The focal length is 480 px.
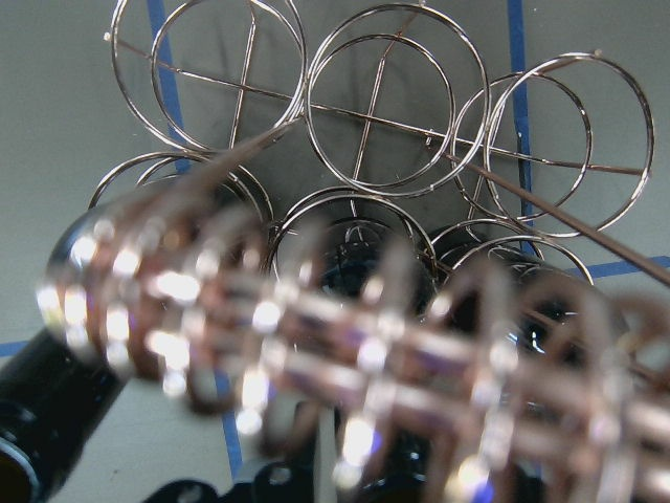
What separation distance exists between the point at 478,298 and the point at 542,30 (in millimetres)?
254

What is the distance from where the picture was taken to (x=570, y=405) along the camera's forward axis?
0.11 m

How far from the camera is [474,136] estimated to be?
333mm

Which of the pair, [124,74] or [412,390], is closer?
[412,390]

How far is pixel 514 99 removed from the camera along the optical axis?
1.096ft

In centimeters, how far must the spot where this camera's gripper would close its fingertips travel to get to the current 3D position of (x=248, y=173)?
21.7

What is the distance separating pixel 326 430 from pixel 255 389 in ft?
0.10

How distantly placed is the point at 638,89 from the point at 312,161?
0.636 feet

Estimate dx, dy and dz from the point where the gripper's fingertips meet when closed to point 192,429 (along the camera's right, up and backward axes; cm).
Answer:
(-12.5, -7.8, -21.1)

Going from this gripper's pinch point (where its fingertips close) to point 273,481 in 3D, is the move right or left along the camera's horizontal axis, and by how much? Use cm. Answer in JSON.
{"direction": "left", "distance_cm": 2.6}

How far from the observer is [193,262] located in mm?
91

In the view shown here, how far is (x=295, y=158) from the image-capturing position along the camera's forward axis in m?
0.34

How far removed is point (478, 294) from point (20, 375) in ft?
0.41

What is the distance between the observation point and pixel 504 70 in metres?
0.33

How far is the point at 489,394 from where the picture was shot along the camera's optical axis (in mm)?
111

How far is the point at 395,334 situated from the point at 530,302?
2.38 inches

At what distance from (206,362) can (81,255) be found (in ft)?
0.14

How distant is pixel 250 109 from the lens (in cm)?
32.7

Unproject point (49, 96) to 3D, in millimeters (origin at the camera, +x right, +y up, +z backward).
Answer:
(-192, 100, -318)

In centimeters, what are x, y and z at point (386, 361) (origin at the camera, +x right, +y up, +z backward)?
(1.1, -2.6, -11.3)

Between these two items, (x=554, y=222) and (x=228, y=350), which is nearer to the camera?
(x=228, y=350)

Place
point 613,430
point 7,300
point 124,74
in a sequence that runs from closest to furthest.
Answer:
point 613,430
point 124,74
point 7,300

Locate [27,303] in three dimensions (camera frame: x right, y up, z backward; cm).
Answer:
(-22.4, -3.9, -34.5)

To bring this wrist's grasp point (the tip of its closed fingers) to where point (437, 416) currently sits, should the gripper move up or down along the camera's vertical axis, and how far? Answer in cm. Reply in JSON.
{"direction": "up", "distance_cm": 2.1}

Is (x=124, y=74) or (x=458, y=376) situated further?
(x=124, y=74)

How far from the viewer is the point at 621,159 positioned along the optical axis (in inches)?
13.65

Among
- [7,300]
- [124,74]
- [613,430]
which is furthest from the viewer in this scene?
[7,300]
